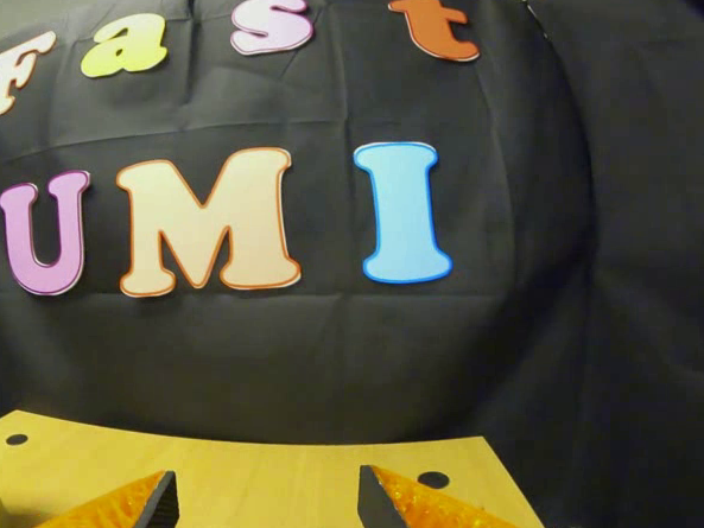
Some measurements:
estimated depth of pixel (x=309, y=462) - 0.627 meters
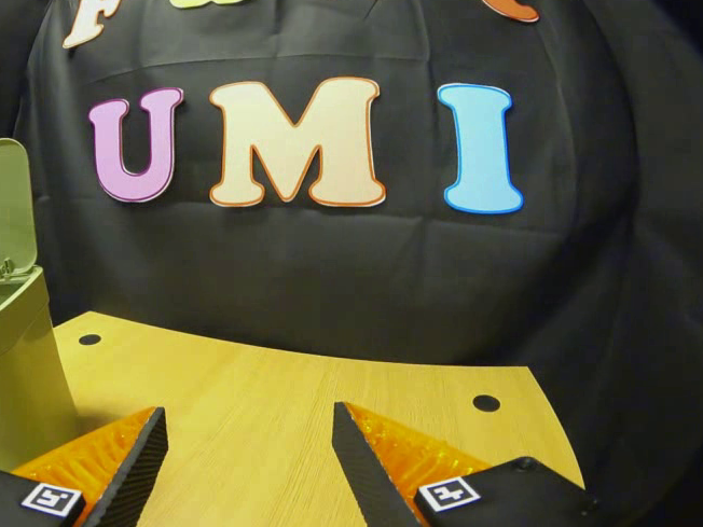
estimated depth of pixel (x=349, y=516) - 0.327 meters
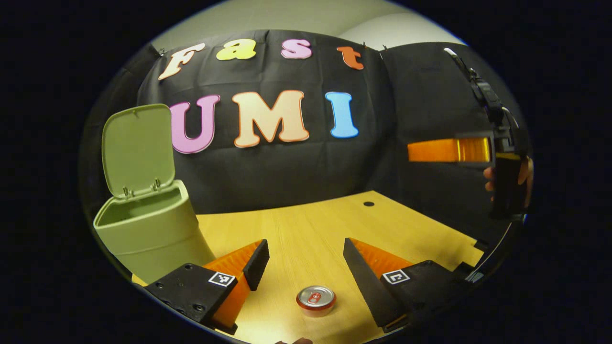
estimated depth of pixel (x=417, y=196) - 0.758 meters
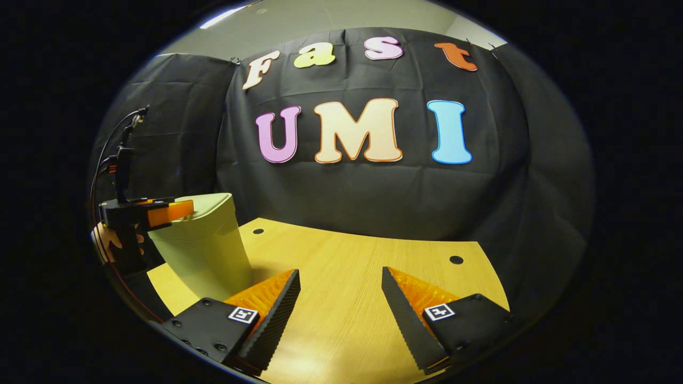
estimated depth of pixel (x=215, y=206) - 0.283 meters
